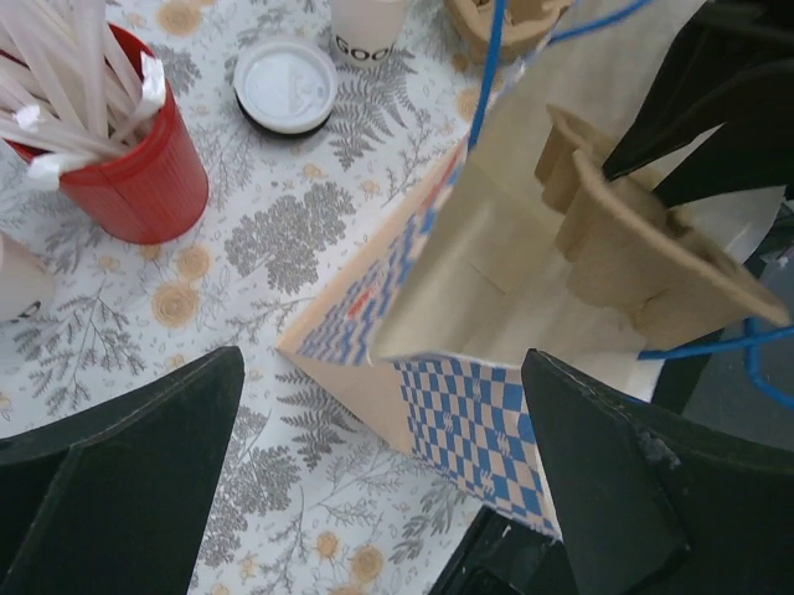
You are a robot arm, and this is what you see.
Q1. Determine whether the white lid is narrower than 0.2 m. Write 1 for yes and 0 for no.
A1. 1

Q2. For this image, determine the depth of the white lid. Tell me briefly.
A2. 0.456 m, roughly.

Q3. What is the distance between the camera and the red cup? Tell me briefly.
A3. Estimated at 0.349 m.

